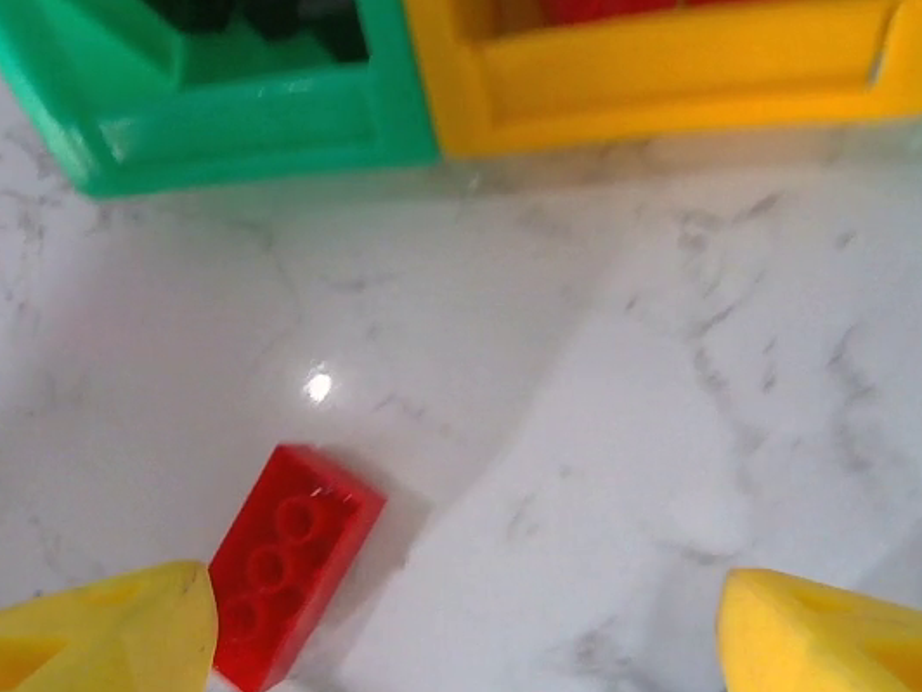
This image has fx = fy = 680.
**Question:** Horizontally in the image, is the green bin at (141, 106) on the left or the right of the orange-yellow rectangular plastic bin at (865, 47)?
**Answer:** left

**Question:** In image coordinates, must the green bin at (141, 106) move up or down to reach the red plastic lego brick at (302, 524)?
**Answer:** down

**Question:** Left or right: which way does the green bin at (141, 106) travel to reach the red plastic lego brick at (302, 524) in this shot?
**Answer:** right

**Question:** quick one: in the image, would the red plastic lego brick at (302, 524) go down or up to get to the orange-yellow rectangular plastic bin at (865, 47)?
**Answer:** up

